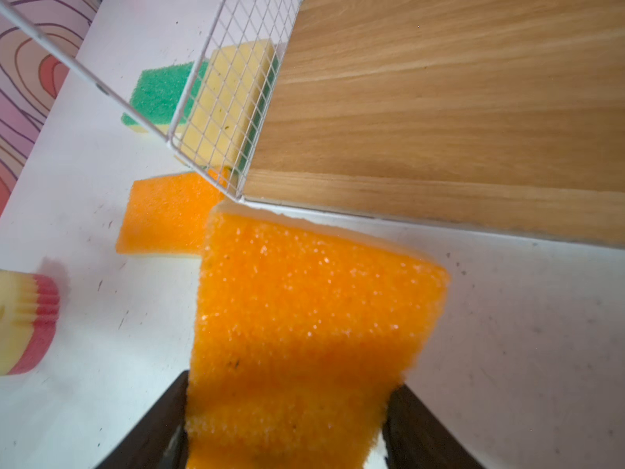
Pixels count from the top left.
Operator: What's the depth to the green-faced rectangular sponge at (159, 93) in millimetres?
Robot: 270
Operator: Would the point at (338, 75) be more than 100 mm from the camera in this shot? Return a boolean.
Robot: true
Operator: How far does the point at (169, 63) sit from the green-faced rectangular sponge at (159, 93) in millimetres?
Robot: 82
